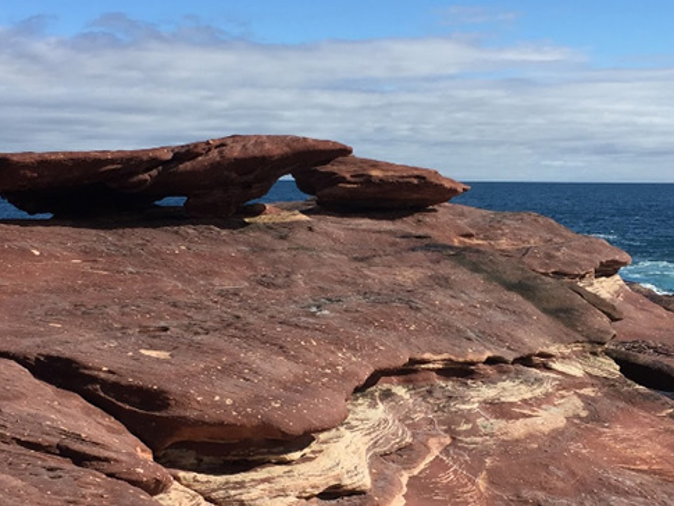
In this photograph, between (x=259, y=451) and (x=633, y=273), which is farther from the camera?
(x=633, y=273)

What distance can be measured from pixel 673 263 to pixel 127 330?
48.0 m

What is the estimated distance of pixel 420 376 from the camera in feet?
53.7

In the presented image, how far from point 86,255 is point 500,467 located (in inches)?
356

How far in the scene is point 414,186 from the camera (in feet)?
82.4

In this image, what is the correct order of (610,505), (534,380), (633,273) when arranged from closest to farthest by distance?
(610,505) → (534,380) → (633,273)

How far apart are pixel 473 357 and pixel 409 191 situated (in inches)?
363

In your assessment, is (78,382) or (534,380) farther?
(534,380)

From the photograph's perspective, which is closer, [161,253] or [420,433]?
[420,433]

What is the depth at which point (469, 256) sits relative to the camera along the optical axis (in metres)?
21.2

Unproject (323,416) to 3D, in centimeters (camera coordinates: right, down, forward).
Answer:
(-19, 232, 1276)

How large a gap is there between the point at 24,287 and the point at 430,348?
7303 millimetres

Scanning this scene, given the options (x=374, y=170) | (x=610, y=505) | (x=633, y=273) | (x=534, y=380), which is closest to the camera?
(x=610, y=505)

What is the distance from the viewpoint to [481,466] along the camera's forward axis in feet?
48.4

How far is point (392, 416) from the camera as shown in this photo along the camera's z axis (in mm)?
15056

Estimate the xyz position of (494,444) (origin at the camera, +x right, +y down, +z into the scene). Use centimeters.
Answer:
(272, 330, 1540)

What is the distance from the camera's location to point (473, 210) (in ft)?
93.3

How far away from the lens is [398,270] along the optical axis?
65.8 ft

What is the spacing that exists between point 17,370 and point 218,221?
389 inches

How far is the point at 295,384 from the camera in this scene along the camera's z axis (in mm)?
13363

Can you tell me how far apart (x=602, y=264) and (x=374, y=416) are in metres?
13.5

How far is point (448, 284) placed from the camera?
19.5 metres

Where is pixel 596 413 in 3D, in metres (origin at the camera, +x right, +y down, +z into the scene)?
(5.01, 3.09, 17.10)
